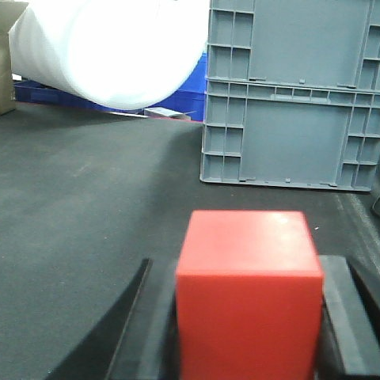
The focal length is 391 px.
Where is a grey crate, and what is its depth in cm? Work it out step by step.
Pixel: (298, 102)
Opposite edges: (292, 186), (299, 87)
Size in the image = √((299 − 292)² + (186 − 87)²) = 99 px
Real size ≈ 22.1 cm
Depth = focal length × real size / size in the image = 391 × 22.1 / 99 = 87.3 cm
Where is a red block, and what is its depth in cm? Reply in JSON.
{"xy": [249, 316], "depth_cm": 8.7}
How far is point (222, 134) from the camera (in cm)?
85.0
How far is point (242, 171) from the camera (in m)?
0.878
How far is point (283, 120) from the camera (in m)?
0.846
